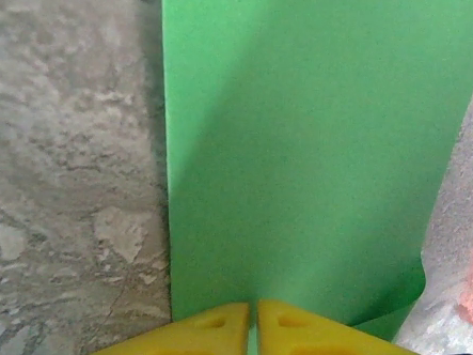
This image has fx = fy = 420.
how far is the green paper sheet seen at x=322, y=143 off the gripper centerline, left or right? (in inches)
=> 0.6 in right
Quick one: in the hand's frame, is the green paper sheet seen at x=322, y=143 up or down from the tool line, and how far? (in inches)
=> 1.5 in up
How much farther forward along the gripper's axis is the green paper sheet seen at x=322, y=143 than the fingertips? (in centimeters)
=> 0.9 cm
